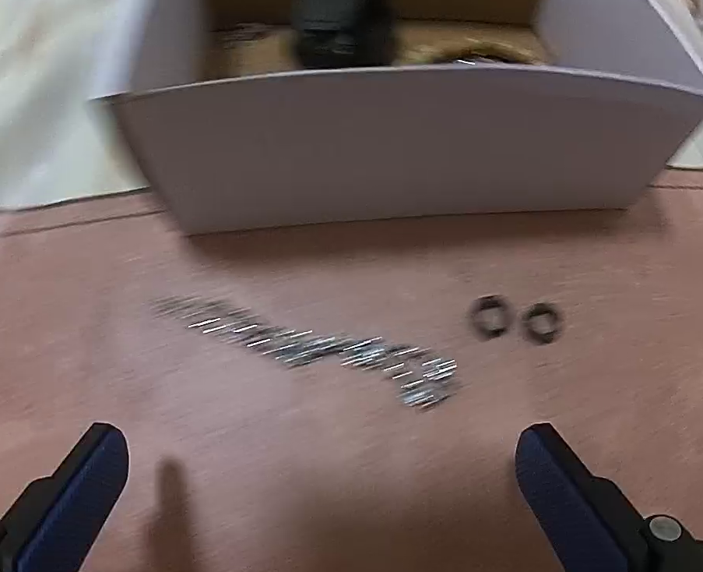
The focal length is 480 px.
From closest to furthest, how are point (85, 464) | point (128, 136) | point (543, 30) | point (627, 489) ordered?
point (85, 464)
point (128, 136)
point (627, 489)
point (543, 30)

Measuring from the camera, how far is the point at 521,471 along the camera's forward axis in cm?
11.1

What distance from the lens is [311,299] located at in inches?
5.96

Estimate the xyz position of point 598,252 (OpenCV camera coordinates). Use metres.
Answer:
(0.094, -0.012, 0.163)

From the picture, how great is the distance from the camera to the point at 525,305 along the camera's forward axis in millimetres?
154

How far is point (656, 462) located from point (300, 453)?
12.2 cm

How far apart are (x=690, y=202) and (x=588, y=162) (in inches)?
3.43

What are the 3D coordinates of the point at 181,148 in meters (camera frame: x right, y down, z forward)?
(-0.044, -0.036, 0.114)

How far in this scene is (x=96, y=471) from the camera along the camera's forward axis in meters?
0.088

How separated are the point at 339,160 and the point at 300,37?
0.049 m

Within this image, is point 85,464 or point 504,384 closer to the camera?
point 85,464

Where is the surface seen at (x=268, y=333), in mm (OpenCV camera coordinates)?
(-26, 15, 146)

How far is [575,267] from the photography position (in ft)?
0.526

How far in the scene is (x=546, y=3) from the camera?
0.634ft

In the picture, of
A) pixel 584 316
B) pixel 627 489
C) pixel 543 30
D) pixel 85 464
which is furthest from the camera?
pixel 543 30

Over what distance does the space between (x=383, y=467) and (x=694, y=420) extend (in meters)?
0.119

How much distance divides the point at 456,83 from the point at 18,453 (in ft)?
0.565

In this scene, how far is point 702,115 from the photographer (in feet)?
0.381

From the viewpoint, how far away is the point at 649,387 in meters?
0.144

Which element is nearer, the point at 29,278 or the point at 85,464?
the point at 85,464

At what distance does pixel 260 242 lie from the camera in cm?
15.8

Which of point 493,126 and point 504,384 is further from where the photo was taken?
point 504,384

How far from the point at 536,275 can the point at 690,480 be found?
9.9 cm
